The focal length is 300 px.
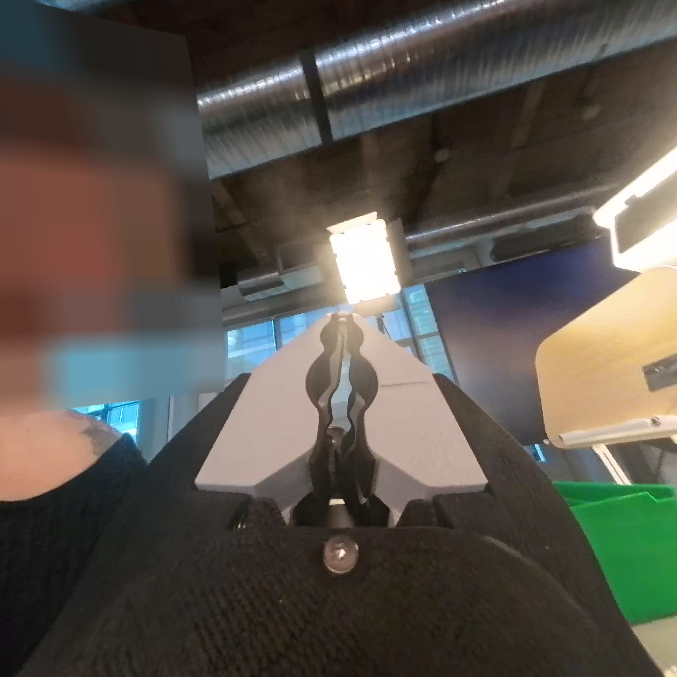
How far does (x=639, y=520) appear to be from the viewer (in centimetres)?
29.8

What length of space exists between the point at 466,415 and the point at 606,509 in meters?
0.361

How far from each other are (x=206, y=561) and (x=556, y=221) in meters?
3.567

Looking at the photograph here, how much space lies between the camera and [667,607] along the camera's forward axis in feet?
0.907

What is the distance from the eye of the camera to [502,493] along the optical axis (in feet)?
0.202

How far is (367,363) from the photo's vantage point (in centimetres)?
10.1

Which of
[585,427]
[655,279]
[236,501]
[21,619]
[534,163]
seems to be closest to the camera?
[236,501]

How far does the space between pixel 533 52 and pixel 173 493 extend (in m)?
2.352

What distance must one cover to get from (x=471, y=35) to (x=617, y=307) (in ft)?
5.576

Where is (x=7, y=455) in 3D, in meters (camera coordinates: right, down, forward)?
(-0.231, 0.082, 0.215)

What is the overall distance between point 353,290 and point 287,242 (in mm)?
2171

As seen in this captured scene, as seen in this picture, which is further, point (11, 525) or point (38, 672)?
point (11, 525)

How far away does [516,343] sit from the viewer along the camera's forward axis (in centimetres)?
154.1

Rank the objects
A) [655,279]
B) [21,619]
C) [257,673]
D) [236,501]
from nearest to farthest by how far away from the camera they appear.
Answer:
[257,673] → [236,501] → [21,619] → [655,279]

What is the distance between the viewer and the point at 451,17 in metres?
1.426

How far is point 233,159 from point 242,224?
3.561 ft

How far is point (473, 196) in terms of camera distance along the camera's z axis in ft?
10.048

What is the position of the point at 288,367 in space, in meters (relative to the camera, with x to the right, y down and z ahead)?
(-0.016, 0.010, 0.099)

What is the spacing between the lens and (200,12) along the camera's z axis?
1.691m

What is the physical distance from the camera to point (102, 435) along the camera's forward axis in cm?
30.1

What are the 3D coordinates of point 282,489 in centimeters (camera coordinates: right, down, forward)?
(-1.2, 3.4, 6.7)

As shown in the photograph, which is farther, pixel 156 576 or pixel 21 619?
pixel 21 619
